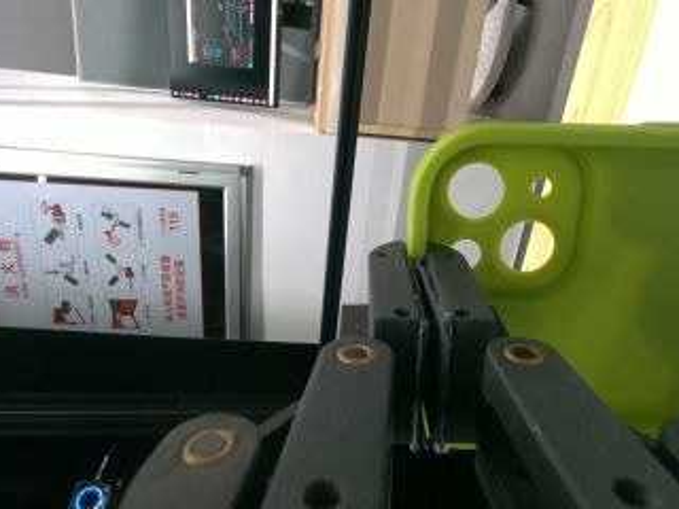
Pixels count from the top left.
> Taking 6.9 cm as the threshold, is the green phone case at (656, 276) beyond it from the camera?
yes
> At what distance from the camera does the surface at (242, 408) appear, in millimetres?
1196 mm, roughly.
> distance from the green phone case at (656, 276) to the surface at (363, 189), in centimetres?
~124.1 cm
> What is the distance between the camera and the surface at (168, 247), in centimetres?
That's 131.0 cm.
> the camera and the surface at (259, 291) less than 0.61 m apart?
no
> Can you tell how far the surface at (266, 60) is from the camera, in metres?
Around 1.539 m.
